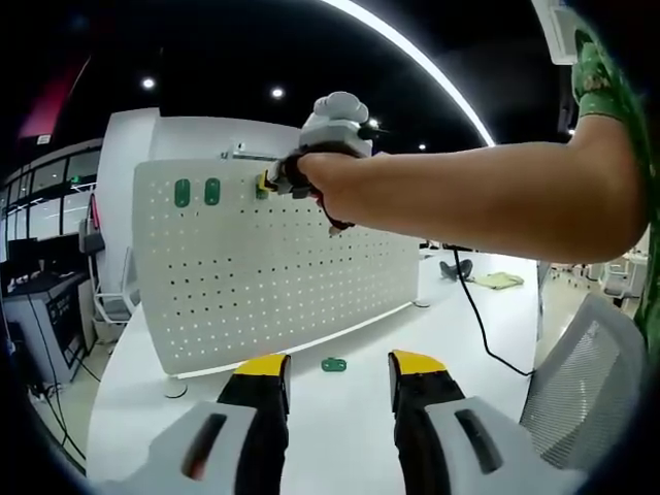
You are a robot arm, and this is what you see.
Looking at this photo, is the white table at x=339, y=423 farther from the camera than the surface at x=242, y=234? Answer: nope
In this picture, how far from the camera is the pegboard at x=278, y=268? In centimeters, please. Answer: 38.5 cm, roughly.
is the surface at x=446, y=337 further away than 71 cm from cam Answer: nope
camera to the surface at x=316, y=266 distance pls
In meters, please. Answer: I'd estimate 0.433 m.
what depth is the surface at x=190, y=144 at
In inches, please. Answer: Somewhere near 79.6 in.
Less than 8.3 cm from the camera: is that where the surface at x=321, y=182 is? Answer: nope
